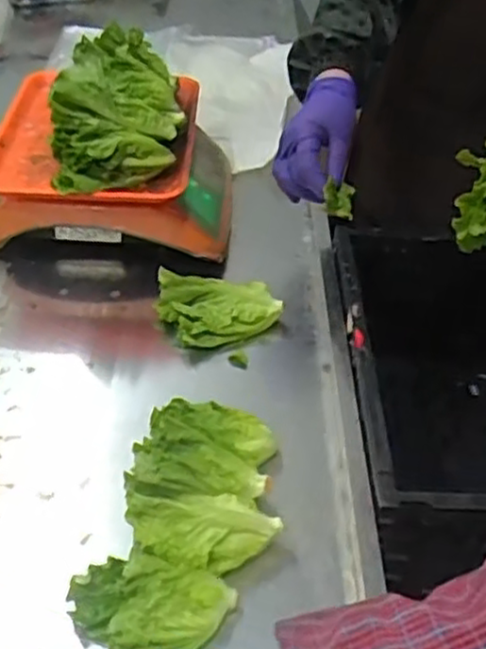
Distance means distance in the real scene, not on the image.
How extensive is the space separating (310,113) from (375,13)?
15.4 centimetres

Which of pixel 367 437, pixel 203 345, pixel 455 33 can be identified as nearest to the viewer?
pixel 367 437

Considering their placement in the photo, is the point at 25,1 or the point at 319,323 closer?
the point at 319,323

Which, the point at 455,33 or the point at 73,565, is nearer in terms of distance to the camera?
the point at 73,565

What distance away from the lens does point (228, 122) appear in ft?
3.585

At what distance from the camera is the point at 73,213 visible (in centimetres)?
82.4

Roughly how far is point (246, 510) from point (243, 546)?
0.029 m

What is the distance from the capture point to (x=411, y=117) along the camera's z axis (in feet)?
3.084

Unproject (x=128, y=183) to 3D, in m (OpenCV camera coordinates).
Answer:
(-0.126, -0.155, 0.797)

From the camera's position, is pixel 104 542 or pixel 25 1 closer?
pixel 104 542

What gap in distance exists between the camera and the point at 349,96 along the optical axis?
723mm

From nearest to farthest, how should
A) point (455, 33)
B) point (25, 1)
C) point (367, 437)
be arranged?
point (367, 437) → point (455, 33) → point (25, 1)

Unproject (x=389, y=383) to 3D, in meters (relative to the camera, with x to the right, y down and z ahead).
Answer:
(0.203, 0.081, 1.031)

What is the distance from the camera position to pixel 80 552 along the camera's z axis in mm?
610

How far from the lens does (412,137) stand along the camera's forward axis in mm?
967

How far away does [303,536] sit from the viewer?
2.065 feet

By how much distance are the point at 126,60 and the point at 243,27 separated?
0.855 m

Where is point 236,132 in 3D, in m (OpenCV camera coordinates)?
(-0.010, -0.285, 1.076)

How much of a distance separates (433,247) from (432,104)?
18.6cm

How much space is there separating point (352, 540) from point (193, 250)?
1.256 ft

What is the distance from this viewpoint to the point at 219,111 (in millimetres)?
1109

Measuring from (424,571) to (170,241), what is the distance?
441 millimetres

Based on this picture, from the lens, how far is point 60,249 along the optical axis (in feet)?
2.904
